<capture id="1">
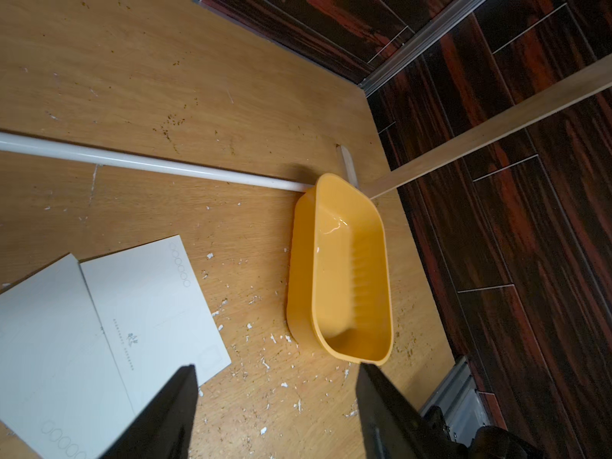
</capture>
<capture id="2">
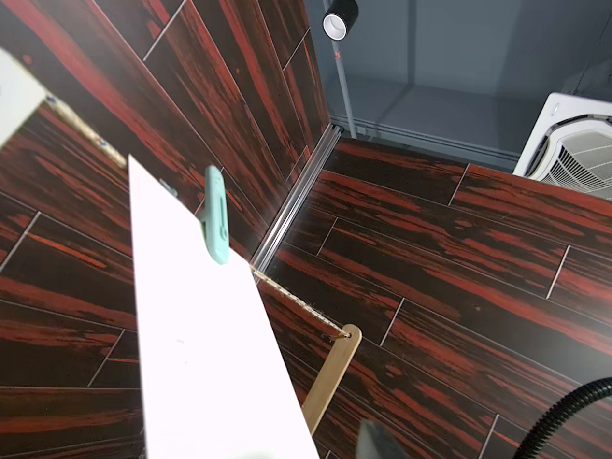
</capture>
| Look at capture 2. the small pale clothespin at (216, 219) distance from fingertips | 9 cm |
